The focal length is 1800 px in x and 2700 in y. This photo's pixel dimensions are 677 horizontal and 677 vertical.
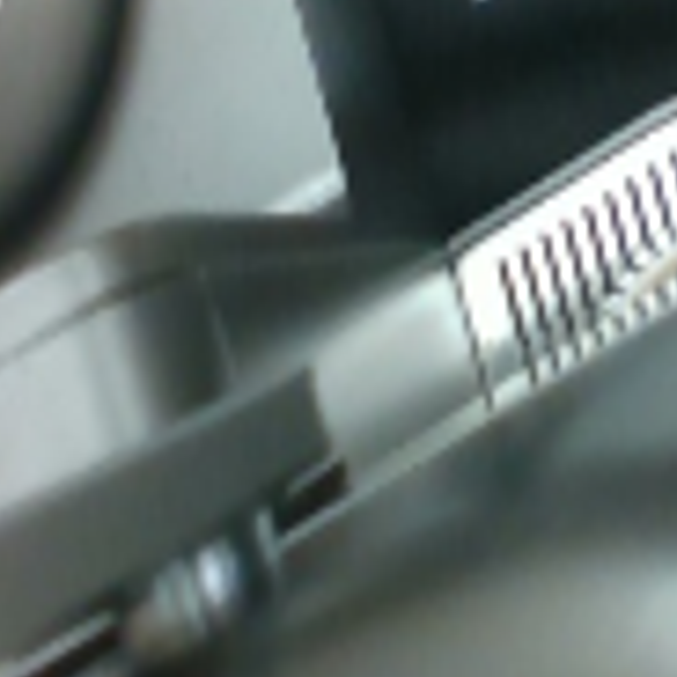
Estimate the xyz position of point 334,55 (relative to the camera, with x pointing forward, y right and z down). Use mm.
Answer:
(366, -1, -38)

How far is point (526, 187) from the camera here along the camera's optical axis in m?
0.459

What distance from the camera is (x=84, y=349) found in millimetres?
207

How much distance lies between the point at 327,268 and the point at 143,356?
0.099 metres

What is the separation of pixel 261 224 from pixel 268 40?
77 millimetres

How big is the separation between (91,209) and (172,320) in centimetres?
13.4

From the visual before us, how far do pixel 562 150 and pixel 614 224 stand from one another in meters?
0.027

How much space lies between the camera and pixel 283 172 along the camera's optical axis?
0.337 meters

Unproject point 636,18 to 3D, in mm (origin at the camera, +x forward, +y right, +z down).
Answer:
(456, 76, -54)

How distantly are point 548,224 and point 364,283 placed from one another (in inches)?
4.34

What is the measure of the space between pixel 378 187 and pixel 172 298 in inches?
6.50

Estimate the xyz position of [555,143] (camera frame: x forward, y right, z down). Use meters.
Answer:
(0.459, 0.056, -0.033)

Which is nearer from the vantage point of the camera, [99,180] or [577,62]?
[99,180]

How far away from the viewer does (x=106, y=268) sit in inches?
8.20

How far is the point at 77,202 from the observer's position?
34.4 cm

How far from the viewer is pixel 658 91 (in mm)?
455

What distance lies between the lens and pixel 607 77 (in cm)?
45.7

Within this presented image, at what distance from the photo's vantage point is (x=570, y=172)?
446 mm

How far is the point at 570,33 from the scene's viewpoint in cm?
45.9
